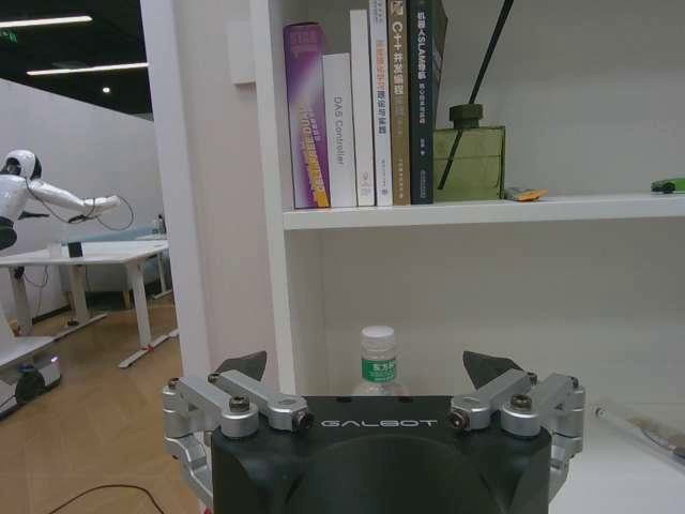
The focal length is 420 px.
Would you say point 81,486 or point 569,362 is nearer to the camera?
point 569,362

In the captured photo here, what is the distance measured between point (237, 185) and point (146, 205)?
4910 mm

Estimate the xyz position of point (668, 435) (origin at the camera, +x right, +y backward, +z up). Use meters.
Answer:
(0.442, -0.571, -0.238)

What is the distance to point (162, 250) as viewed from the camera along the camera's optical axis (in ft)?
10.113

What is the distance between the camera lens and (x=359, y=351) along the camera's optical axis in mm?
713

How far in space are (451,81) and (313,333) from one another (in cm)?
42.3

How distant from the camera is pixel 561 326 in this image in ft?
2.212

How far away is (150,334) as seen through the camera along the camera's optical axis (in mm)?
3305

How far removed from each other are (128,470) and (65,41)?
553.1cm

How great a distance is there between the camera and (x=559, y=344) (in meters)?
0.680

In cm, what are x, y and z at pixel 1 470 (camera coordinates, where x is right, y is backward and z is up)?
(-144.8, -176.6, -88.3)

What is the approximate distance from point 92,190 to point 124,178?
0.537m

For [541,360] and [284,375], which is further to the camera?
[541,360]

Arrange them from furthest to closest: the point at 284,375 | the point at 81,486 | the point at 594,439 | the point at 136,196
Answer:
the point at 136,196 > the point at 81,486 > the point at 594,439 > the point at 284,375

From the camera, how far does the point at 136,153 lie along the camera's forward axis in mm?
4955

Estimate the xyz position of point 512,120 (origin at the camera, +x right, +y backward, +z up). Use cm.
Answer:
(25.0, -62.7, 21.1)

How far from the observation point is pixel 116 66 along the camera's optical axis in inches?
206.85

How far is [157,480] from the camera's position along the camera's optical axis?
5.454 ft

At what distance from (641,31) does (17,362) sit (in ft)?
9.508

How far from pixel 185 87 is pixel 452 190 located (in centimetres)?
45.6

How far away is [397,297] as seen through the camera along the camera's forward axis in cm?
69.1

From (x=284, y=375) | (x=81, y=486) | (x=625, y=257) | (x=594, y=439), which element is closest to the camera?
(x=284, y=375)
